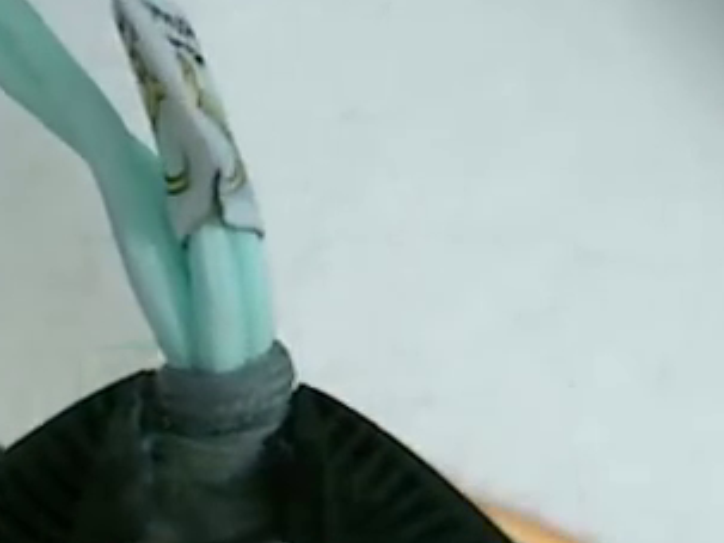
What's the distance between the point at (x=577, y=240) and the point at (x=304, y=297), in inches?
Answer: 4.6 inches
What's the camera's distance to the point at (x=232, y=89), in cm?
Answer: 42.9 centimeters
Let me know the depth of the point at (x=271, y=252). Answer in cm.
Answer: 40.6 centimeters
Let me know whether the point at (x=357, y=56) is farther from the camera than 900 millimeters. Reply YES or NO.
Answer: NO
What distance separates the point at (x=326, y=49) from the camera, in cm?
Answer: 44.7 centimeters
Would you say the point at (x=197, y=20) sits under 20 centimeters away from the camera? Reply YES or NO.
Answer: NO
